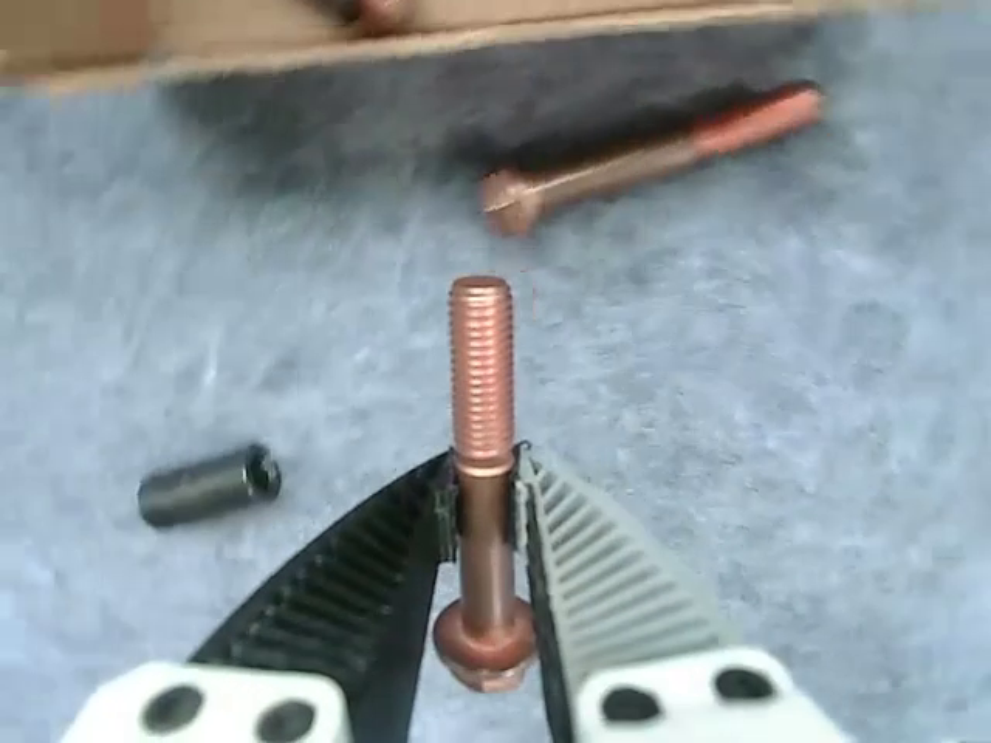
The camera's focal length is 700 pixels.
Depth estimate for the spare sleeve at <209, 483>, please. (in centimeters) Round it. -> 19 cm.
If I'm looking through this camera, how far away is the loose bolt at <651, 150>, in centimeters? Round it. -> 16 cm.
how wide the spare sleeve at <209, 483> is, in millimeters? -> 16 mm.
